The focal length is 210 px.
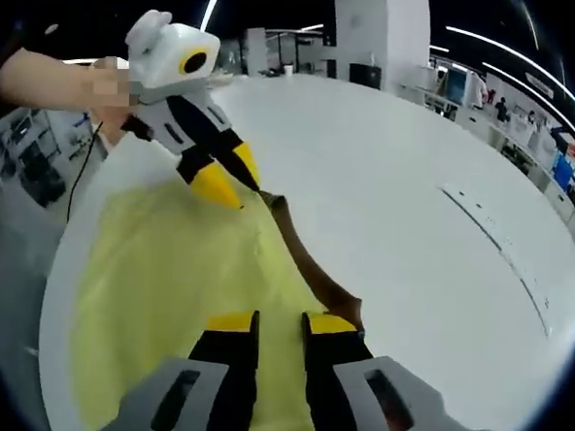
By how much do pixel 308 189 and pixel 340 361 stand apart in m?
0.181

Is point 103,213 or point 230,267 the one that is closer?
point 230,267

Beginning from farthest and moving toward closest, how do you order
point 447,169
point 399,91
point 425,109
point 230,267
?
point 399,91, point 425,109, point 447,169, point 230,267

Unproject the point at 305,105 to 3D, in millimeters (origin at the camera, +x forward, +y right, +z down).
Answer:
(507, 51, -303)

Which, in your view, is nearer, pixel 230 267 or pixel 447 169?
pixel 230 267

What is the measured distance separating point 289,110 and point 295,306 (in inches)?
18.54

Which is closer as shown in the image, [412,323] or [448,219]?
[412,323]

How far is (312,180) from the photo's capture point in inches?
9.27

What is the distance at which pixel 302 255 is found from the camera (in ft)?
0.507

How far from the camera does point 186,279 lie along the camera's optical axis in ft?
0.443

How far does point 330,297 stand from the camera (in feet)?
0.420

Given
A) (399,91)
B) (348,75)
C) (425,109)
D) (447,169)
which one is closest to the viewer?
(447,169)

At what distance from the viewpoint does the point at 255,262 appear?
149 mm

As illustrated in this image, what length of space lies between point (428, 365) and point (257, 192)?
0.216 m

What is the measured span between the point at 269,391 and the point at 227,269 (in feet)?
0.298

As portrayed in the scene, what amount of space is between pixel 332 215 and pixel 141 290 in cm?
18.1

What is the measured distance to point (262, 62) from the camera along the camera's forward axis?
4.617 meters

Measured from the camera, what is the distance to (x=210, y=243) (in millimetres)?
161

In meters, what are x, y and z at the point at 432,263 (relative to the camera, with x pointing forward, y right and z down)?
(0.146, 0.129, 0.041)

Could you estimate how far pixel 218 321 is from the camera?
8.8 cm

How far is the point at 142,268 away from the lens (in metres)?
0.139

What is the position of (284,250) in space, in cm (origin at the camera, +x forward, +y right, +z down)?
(15.7, -0.3, 2.7)

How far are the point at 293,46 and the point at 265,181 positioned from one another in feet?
19.434
